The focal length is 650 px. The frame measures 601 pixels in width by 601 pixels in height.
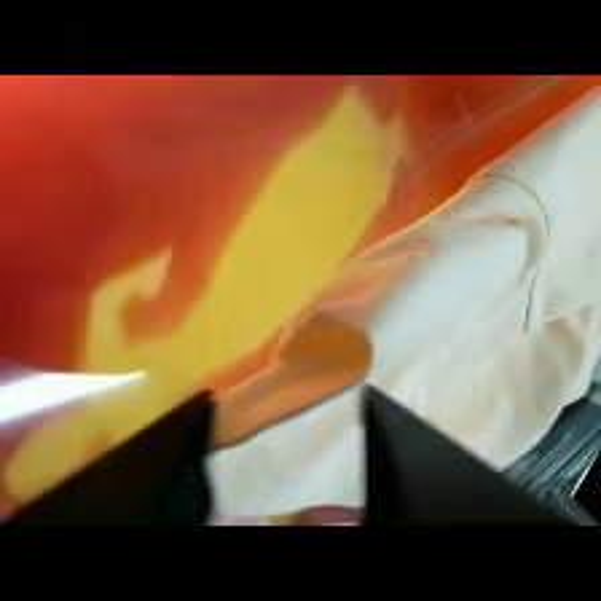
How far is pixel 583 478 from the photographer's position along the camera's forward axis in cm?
66.9

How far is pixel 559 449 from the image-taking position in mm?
586

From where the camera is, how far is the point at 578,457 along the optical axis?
25.88 inches
